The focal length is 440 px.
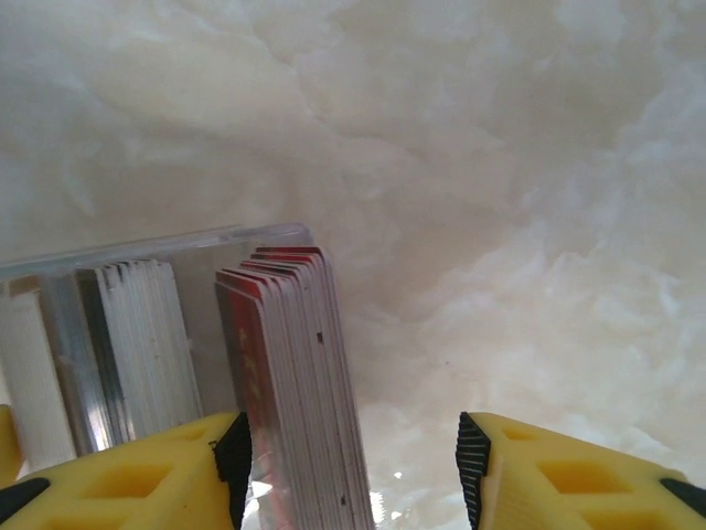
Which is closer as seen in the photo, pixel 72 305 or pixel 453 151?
pixel 72 305

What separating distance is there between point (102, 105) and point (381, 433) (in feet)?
0.520

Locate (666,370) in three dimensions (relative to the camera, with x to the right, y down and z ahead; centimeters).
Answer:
(13.3, 4.3, 18.2)

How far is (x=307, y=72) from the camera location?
155mm

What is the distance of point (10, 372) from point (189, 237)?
2.71 inches

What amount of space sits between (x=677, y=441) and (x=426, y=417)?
114mm

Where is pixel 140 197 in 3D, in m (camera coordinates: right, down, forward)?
(-0.076, -0.026, 0.154)

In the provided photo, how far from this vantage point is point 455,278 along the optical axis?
169mm

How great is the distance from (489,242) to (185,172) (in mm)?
116

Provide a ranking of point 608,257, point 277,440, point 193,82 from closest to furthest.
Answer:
point 277,440 < point 193,82 < point 608,257

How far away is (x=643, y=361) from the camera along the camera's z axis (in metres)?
0.181

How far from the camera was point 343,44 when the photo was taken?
15.5 centimetres

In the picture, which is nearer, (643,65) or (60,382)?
(60,382)

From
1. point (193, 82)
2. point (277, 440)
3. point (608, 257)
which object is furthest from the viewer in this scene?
point (608, 257)

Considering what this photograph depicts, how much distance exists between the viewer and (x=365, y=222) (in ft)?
0.534

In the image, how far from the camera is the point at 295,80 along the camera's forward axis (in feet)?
0.507

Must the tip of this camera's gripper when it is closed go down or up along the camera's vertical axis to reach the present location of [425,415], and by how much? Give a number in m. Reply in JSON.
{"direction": "down", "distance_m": 0.023}

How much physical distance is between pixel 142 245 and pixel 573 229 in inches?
6.44

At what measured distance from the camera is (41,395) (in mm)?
103

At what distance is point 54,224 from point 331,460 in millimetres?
132

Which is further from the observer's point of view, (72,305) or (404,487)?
(404,487)

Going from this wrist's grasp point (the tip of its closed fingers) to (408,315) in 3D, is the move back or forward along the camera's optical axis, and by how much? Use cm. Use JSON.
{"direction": "forward", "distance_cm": 7.5}

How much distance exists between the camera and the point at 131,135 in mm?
151

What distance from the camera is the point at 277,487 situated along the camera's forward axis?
0.303 feet

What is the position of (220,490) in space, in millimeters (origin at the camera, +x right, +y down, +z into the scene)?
(-23, 38, 75)

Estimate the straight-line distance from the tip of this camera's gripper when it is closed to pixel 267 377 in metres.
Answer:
0.024

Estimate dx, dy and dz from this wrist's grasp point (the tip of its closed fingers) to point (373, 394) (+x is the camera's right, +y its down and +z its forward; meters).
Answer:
(0.007, 0.014, 0.077)
